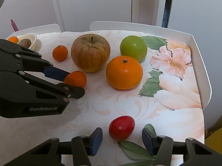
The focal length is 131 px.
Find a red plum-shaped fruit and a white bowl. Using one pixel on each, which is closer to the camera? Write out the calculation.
Red plum-shaped fruit: pixel (122, 127), depth ≈ 14.9 cm
White bowl: pixel (33, 38), depth ≈ 29.8 cm
Comparison: 14.9 < 29.8
Closer: red plum-shaped fruit
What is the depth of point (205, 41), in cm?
32.4
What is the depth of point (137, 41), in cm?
21.7
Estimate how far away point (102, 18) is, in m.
1.070
